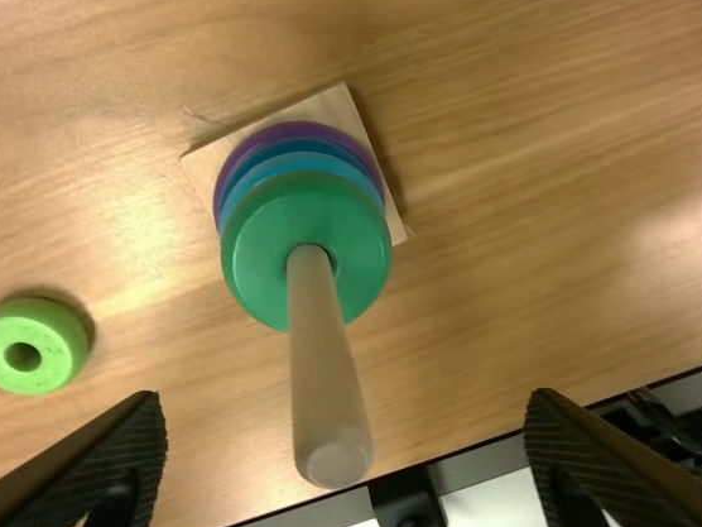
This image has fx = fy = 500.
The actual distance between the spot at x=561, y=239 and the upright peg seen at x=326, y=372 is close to 0.232 m.
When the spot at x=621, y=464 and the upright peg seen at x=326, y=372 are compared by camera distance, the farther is the upright peg seen at x=326, y=372.
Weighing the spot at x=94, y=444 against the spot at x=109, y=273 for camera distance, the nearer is the spot at x=94, y=444.
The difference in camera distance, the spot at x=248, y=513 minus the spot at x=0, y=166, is 0.107 m.
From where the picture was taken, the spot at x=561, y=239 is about 0.289 m away.
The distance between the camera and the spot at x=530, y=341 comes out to 0.314 m.
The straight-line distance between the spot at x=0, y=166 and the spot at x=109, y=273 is 0.071 m.
